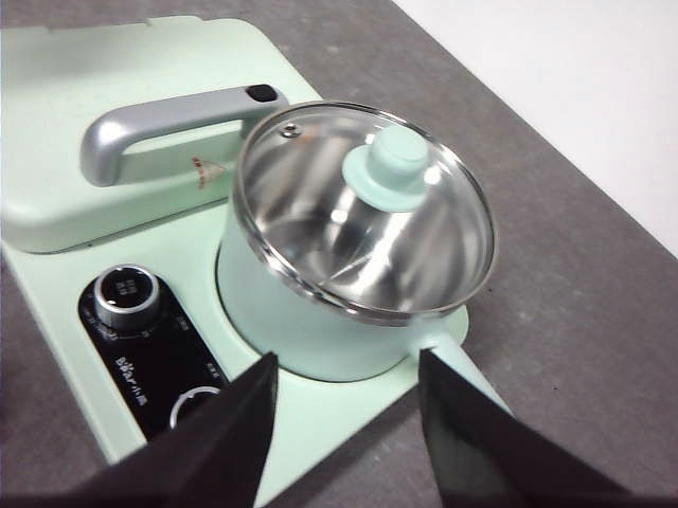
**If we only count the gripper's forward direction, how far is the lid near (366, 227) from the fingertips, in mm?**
164mm ahead.

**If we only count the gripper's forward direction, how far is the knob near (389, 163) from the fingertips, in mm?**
138mm ahead.

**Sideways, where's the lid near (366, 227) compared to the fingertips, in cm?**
1cm right or so.

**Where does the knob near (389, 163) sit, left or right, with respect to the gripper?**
Pretty sure it's right.

